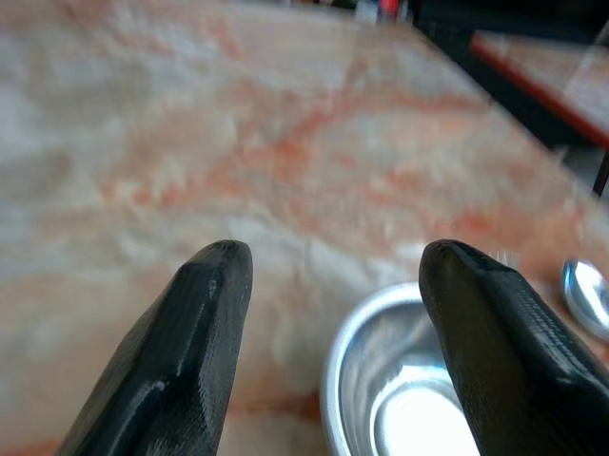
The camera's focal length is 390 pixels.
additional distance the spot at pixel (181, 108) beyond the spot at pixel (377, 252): 10.4 centimeters
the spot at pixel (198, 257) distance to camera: 8.3 centimeters
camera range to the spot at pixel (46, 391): 16.7 centimeters
